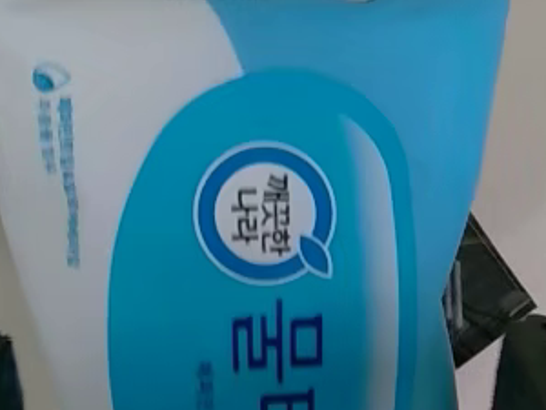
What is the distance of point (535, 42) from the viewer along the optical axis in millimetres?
155

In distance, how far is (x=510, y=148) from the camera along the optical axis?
15.7cm

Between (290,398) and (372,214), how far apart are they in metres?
0.030

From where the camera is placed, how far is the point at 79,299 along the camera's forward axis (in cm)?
10.4

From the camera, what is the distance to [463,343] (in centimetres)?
15.6

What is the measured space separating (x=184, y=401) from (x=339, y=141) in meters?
0.045

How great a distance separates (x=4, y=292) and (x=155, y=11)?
0.078m

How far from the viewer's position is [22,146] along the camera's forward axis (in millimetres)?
104

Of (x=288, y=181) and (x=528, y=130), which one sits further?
(x=528, y=130)

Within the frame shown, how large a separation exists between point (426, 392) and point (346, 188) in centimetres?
3.4

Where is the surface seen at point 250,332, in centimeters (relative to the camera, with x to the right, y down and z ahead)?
(-0.3, 1.9, 10.4)

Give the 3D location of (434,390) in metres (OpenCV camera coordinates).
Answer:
(0.025, 0.029, 0.108)

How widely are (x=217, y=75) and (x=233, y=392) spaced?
0.046 m

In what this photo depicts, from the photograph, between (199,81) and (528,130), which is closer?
(199,81)

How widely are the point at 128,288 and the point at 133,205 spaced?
0.48 inches

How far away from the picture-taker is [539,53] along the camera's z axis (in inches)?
6.12

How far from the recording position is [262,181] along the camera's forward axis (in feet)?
0.340

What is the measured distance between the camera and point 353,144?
10.4 cm

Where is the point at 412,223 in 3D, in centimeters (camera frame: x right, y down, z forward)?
(2.1, 0.3, 10.5)

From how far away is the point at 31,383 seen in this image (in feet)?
0.512
